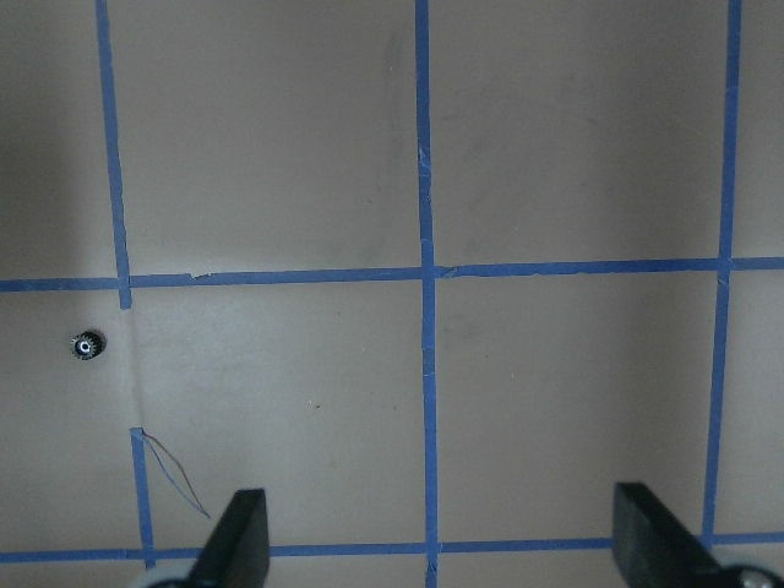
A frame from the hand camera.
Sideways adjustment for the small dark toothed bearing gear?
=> left: 26.0 centimeters
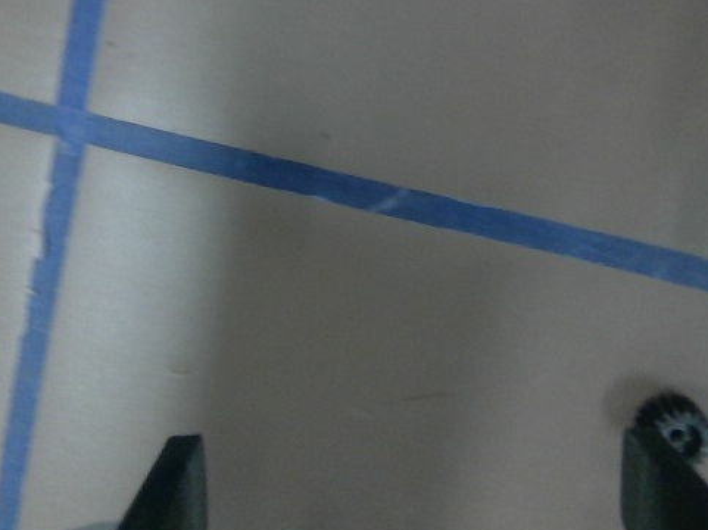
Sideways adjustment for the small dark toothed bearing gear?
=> right: 8.4 centimeters
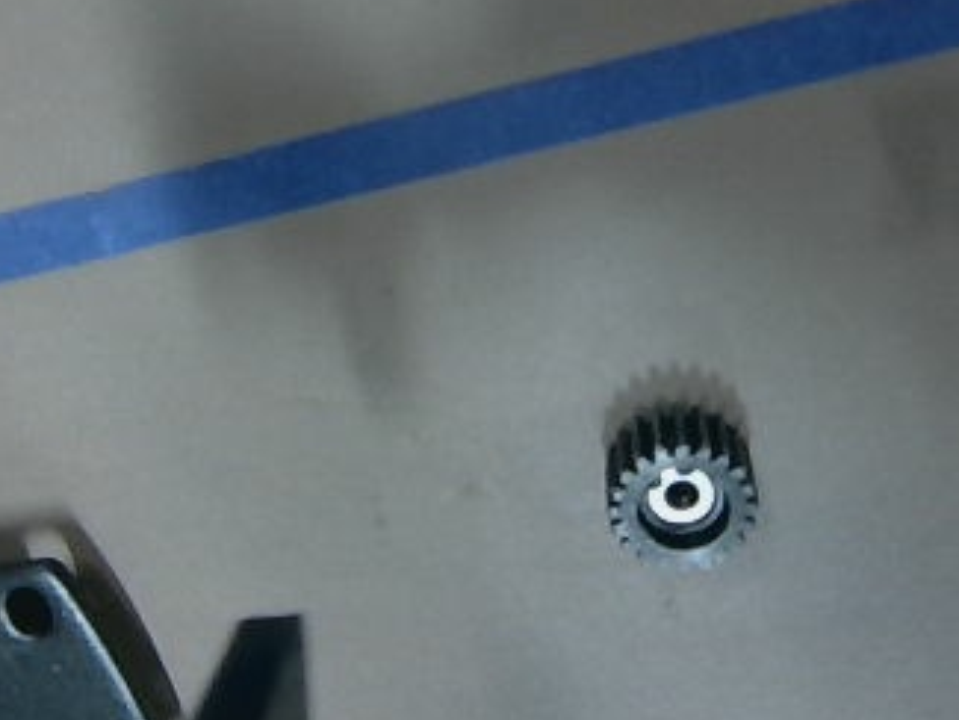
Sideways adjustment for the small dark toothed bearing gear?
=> right: 0.7 centimeters
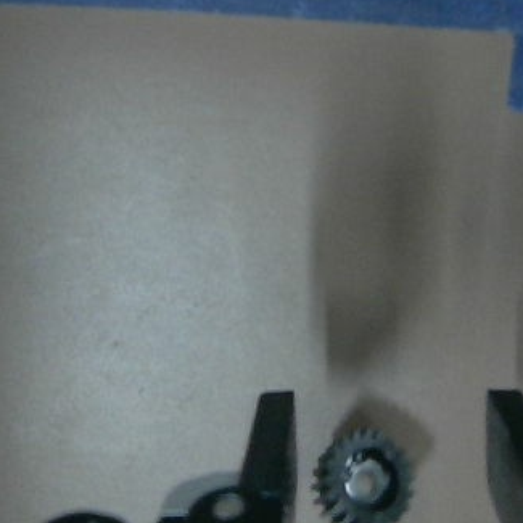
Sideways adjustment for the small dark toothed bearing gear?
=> left: 0.6 centimeters
